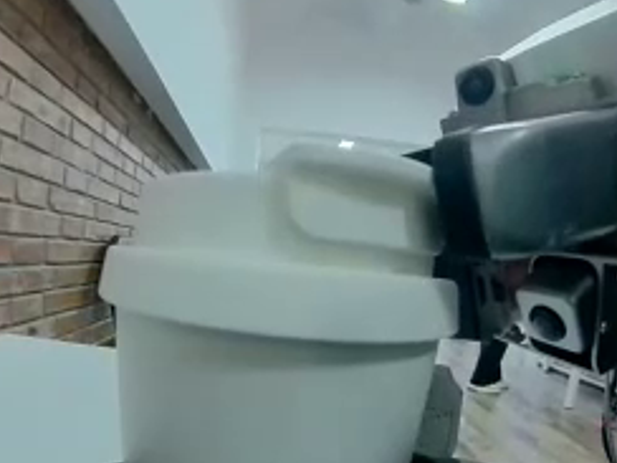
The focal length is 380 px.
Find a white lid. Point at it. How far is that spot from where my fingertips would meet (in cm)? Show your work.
Where the fingertips would meet: at (289, 456), depth ≈ 11.0 cm
White lid: at (314, 246), depth ≈ 5.4 cm
Forward = object depth - fingertip depth = 5.4 - 11.0 = -5.6 cm
Right of the fingertips ≈ -0.1 cm
Down from the fingertips ≈ -5.8 cm
Distance = √(forward² + right² + down²) = √((-5.6)² + (-0.1)² + (-5.8)²) = 8.1 cm
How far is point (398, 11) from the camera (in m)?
2.667
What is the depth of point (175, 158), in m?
1.803
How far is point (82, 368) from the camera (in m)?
0.516
